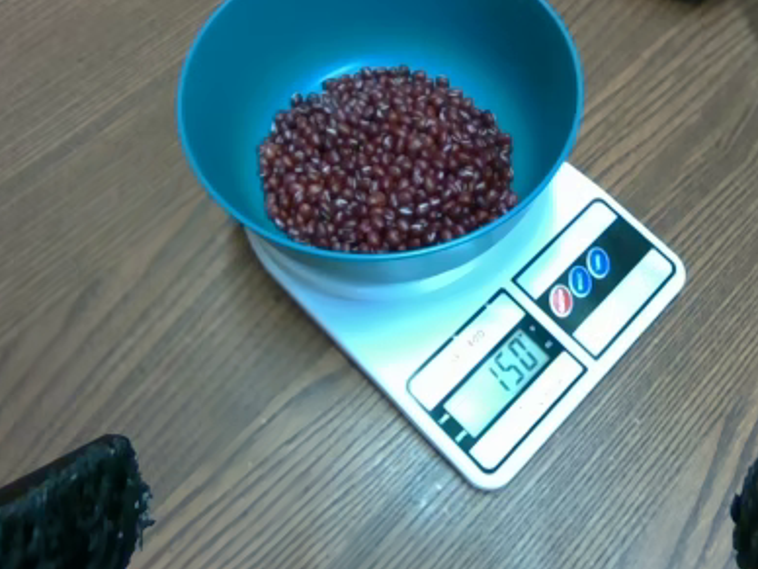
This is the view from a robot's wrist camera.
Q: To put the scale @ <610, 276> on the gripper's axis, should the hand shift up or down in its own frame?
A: Down.
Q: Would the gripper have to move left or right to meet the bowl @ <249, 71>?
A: Left.
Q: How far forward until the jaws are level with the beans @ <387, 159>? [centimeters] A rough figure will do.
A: Roughly 21 cm.
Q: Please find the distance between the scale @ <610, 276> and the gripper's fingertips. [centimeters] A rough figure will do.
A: Roughly 24 cm.
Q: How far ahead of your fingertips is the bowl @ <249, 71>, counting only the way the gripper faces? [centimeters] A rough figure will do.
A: Roughly 24 cm.
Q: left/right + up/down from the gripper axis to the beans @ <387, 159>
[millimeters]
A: Left by 31 mm; down by 21 mm.
